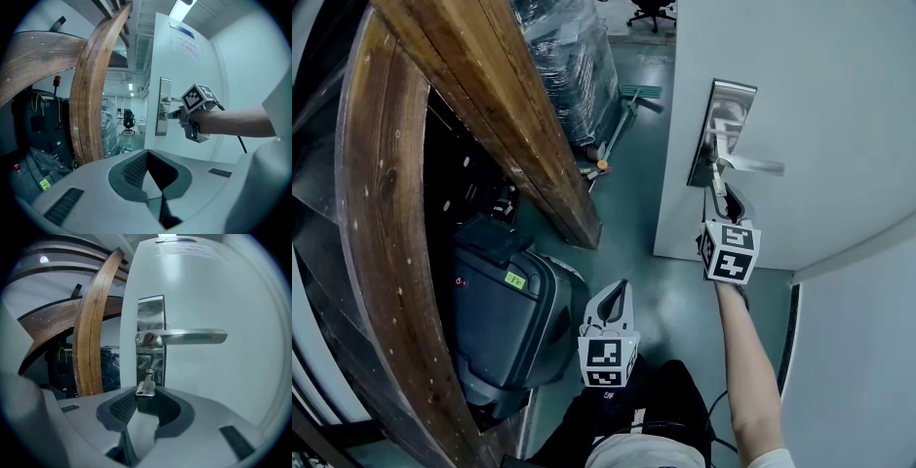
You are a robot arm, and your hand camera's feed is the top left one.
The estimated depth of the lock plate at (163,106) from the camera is 36 centimetres.
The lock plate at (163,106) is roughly 7 centimetres across.
